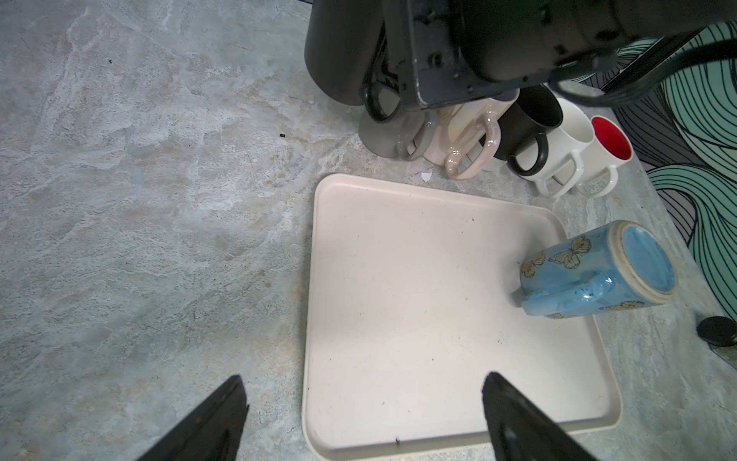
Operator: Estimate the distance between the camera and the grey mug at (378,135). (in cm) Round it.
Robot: 34 cm
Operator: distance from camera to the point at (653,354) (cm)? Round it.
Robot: 37 cm
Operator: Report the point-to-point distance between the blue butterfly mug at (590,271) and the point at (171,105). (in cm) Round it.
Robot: 50 cm
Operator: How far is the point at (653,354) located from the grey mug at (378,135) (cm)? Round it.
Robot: 49 cm
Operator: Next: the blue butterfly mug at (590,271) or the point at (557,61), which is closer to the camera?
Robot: the point at (557,61)
